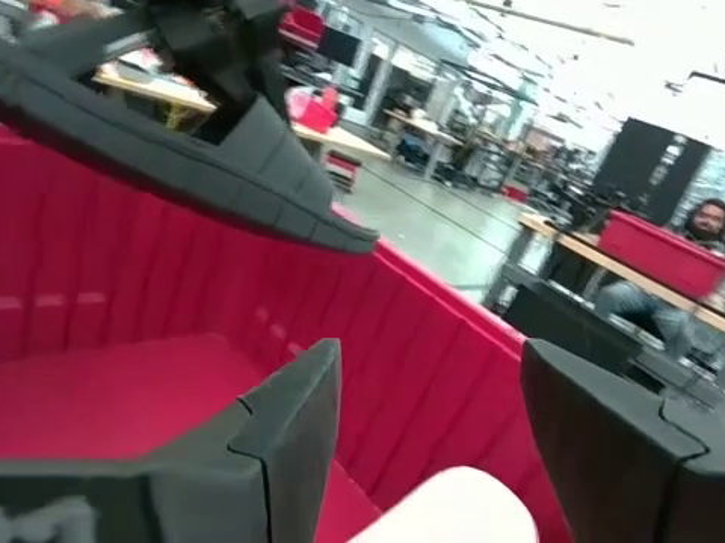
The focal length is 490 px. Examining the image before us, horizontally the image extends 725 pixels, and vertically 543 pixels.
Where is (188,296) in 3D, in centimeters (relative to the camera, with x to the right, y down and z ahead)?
(-18.8, 2.7, 53.3)

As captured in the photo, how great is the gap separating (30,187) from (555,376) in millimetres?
421

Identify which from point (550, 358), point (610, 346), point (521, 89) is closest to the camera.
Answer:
point (550, 358)

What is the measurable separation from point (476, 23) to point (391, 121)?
1554 millimetres

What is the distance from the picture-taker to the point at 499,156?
236.09 inches

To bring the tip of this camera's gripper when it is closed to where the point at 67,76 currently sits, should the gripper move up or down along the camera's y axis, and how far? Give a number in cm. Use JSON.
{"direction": "up", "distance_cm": 10.8}

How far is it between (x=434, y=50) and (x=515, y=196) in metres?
2.11

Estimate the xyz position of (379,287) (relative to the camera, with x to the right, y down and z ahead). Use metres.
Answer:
(0.015, 0.014, 0.418)

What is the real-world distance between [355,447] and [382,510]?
0.188 feet

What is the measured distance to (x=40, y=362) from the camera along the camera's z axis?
0.44 metres

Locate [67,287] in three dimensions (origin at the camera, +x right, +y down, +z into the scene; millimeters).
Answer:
(-260, 14, 438)

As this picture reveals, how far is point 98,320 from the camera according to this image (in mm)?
473

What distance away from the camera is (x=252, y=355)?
54.5 centimetres

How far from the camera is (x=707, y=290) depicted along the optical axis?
2.06 metres

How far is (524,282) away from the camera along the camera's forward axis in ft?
7.73

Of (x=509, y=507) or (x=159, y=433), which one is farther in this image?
(x=159, y=433)

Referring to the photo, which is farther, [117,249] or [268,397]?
[117,249]

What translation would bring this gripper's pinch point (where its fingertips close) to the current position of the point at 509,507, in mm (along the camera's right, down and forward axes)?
(79, 132, 196)

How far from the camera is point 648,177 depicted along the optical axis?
3299 millimetres

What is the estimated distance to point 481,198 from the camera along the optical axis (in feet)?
20.12

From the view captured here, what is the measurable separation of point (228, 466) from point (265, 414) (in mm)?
14

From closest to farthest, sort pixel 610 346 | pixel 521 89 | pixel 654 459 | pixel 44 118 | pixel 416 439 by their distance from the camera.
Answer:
pixel 654 459 → pixel 44 118 → pixel 416 439 → pixel 610 346 → pixel 521 89

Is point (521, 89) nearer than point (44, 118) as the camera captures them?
No

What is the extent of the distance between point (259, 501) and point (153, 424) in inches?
16.57

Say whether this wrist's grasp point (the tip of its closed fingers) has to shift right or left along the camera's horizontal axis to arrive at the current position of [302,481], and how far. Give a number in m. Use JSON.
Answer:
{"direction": "left", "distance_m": 0.024}

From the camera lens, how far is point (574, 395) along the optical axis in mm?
79

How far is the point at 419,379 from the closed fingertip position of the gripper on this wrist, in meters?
0.29
